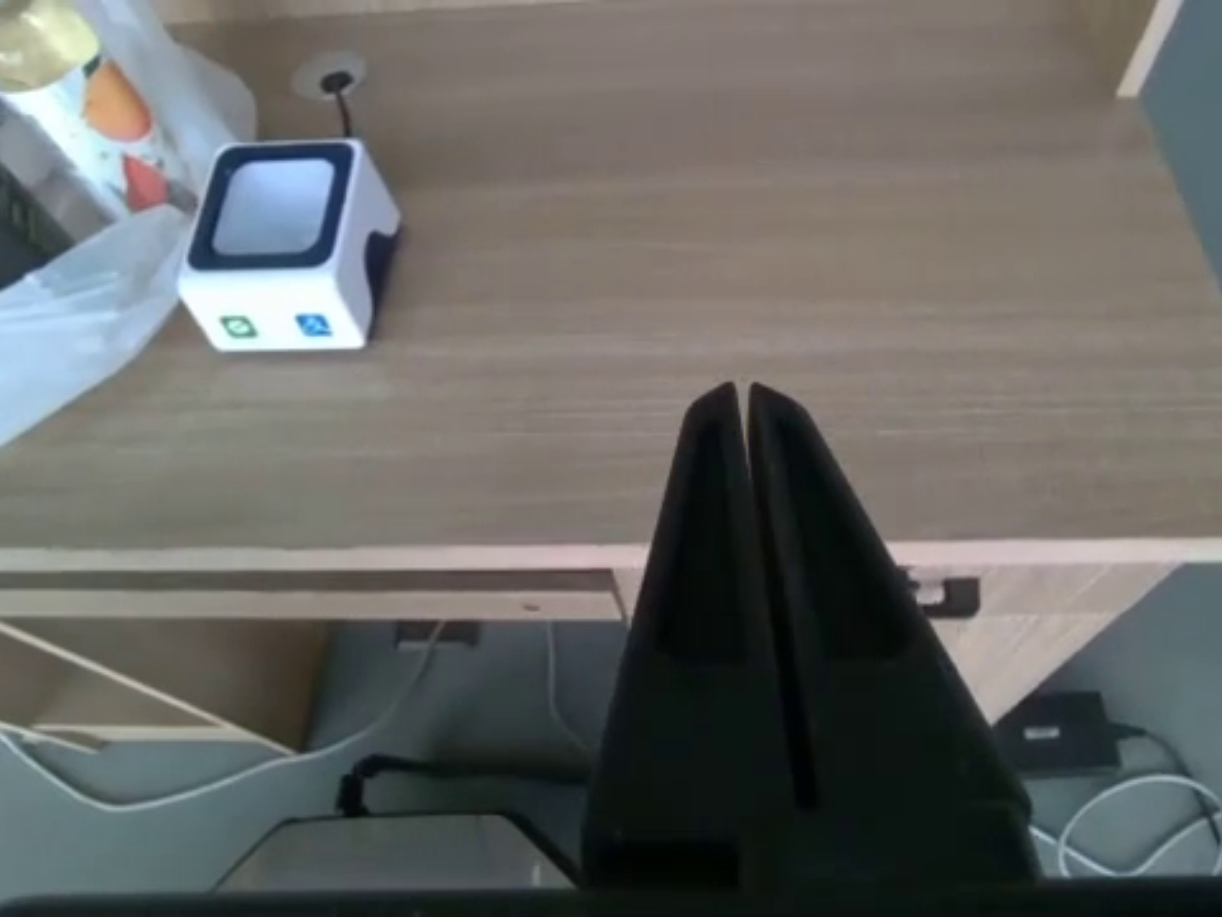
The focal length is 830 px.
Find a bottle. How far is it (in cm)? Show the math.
Pixel: (29, 42)
Edge pixels: (45, 131), (115, 65)
Apparent span = sqrt((115 - 45)^2 + (131 - 65)^2) = 96 px
Physical span ≈ 5.6 cm
Depth = focal length * physical span / apparent span = 830 * 5.6 / 96 = 48.4 cm
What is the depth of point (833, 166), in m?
0.569
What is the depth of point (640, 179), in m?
0.570
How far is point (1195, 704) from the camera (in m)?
1.107
